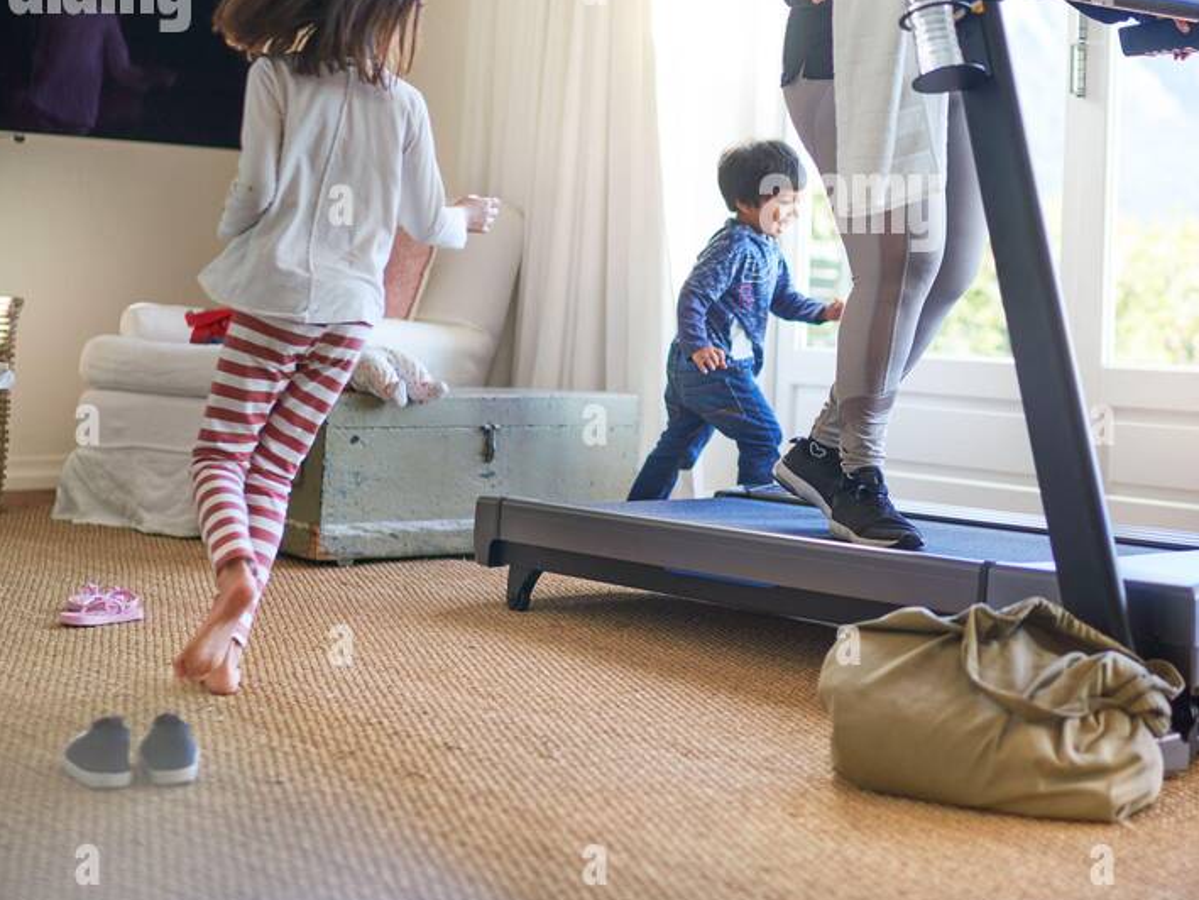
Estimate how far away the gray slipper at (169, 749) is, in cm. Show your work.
Opposite edges: (169, 712), (169, 786)
True size across the view ≈ 7.6 cm
Size in pixels = 786 − 712 = 74 px
Focal length ≈ 1880 px
Distance from the camera = focal length × true size ÷ size in pixels = 1880 × 7.6 ÷ 74 = 193.1 cm
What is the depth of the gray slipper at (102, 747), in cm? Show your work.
Opposite edges: (107, 715), (107, 789)
True size across the view ≈ 7.5 cm
Size in pixels = 789 − 715 = 74 px
Distance from the camera = focal length × true size ÷ size in pixels = 1880 × 7.5 ÷ 74 = 190.5 cm
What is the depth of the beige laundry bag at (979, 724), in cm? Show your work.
Opposite edges: (819, 676), (1170, 730)
True size across the view ≈ 36.8 cm
Size in pixels = √((1170 − 819)² + (730 − 676)²) = 355 px
Distance from the camera = focal length × true size ÷ size in pixels = 1880 × 36.8 ÷ 355 = 194.9 cm
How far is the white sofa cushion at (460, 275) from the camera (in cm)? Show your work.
Opposite edges: (510, 205), (482, 334)
True size across the view ≈ 31.5 cm
Size in pixels = √((510 − 482)² + (334 − 205)²) = 132 px
Distance from the camera = focal length × true size ÷ size in pixels = 1880 × 31.5 ÷ 132 = 448.6 cm
